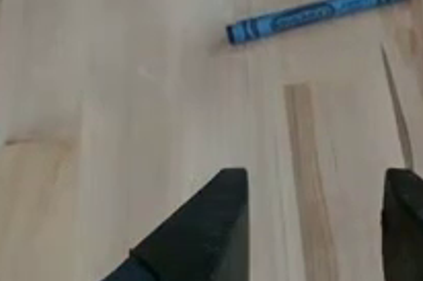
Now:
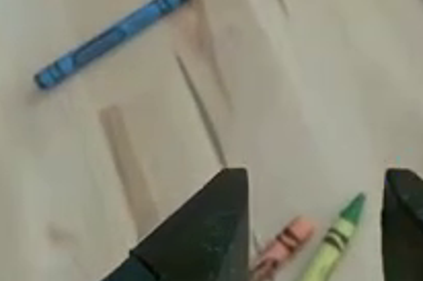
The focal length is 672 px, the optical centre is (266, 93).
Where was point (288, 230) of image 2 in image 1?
out of view
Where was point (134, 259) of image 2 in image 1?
on the gripper
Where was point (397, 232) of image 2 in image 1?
on the gripper
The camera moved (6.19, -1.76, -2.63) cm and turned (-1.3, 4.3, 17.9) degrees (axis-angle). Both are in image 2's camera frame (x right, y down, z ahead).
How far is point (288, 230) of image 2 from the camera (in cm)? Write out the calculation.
Same point in image 1: out of view, so can't triangulate
Estimated depth ≈ 26.6 cm
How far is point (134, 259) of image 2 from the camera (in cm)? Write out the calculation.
Same point in image 1: it moves with the camera, so can't triangulate
Estimated depth ≈ 7.4 cm
